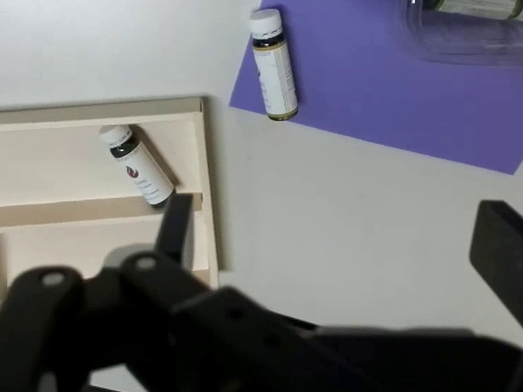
Q1. To pick up the loose bottle seen at (274, 72), how wide is it across?
[a] 24 mm
[b] 12 mm
A1. [a]

Q2. Could you tell me how long the loose bottle seen at (274, 72) is in the real world?
[a] 44 mm
[b] 271 mm
[c] 81 mm
[d] 148 mm
A2. [c]

Q3. Measure the straight-line distance from the wooden tray seen at (2, 172) to the purple sheet seen at (420, 109).
[a] 182 mm
[b] 53 mm
[c] 337 mm
[d] 98 mm
A3. [c]

Q4. Depth to the loose bottle seen at (274, 72), please.
[a] 365 mm
[b] 608 mm
A4. [a]

